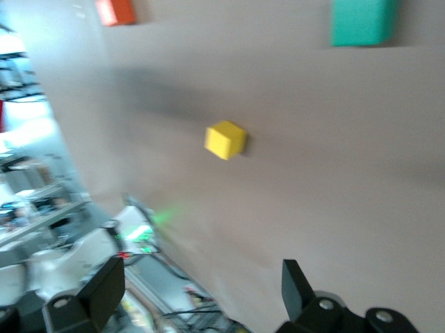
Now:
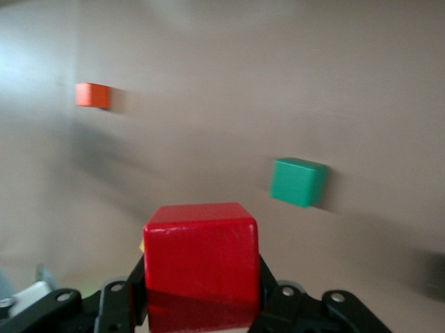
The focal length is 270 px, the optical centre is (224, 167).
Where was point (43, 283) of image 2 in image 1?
[132, 207]
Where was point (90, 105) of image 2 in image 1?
[117, 23]
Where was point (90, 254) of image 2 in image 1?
[162, 172]
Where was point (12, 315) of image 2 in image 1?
[119, 232]
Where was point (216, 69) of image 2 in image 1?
out of view
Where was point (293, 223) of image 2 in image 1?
[362, 74]
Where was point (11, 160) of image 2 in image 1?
[69, 111]
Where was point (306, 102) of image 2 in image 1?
out of view
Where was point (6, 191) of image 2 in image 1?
[76, 140]
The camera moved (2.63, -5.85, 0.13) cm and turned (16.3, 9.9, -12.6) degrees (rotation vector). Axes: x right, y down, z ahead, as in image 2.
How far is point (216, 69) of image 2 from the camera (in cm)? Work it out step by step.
In image 1: out of view, so can't triangulate
Estimated depth ≈ 42.6 cm
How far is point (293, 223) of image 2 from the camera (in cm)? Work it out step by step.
In image 1: (362, 74)
Lens distortion: small
Corrected for the turn = (362, 74) rotated by (-16.3, -9.9, 12.6) degrees = (310, 181)
Parallax in y = 181 - 223 = -42 px
Pixels from centre = 181 - 167 = 14 px
Depth = (focal length × move down - pixels from centre × move ahead) / parallax = (270 × (-5.85) - 14 × 0.13) / (-42) = (-1579.5 - 1.82) / (-42) = -1581.32 / (-42) = 37.7 cm
